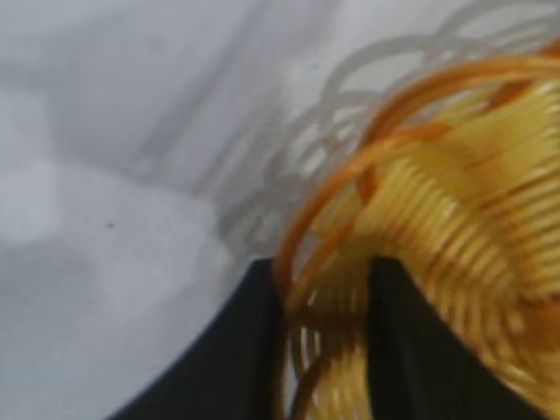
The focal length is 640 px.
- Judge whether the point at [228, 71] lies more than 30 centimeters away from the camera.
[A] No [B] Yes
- [A] No
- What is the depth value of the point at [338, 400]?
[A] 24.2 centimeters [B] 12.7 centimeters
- [B] 12.7 centimeters
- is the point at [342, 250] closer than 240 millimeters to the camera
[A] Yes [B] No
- [A] Yes
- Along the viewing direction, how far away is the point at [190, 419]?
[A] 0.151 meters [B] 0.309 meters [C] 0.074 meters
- [C] 0.074 meters
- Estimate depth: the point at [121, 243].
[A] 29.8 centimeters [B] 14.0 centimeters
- [B] 14.0 centimeters
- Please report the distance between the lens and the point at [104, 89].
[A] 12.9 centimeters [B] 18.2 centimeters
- [A] 12.9 centimeters
